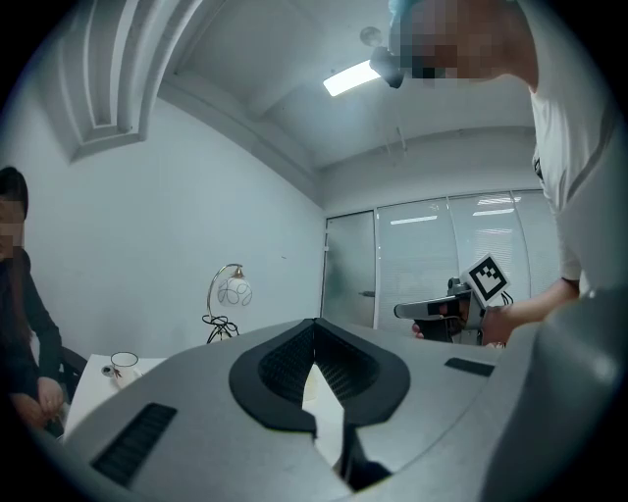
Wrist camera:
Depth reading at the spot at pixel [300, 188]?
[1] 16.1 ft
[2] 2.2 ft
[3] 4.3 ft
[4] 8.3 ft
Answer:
[4]
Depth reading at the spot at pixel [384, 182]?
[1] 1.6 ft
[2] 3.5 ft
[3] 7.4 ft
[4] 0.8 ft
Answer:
[3]
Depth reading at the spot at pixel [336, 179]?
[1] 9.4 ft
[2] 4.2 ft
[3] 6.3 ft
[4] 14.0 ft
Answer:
[1]
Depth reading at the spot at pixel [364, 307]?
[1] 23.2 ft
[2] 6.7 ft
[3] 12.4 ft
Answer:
[2]
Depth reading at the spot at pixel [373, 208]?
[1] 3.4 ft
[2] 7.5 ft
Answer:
[2]
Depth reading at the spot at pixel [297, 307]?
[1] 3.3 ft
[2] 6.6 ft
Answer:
[2]
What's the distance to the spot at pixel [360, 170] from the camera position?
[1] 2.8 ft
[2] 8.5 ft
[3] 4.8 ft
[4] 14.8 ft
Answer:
[2]
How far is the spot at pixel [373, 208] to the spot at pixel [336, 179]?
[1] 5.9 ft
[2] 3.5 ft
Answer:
[2]
